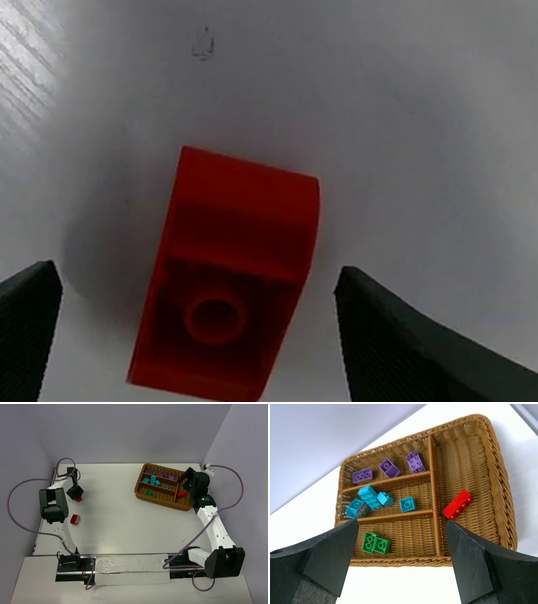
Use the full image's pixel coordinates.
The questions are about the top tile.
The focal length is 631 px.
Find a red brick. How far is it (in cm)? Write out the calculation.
Location: (225, 274)
Endpoints: (155, 263), (299, 298)
Apparent size = sqrt((299 - 155)^2 + (298 - 263)^2) = 148 px
Real size ≈ 3.1 cm
Distance = focal length * real size / apparent size = 631 * 3.1 / 148 = 13.2 cm
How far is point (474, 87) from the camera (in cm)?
13.6
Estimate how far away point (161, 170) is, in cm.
14.5
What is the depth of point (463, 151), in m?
0.14
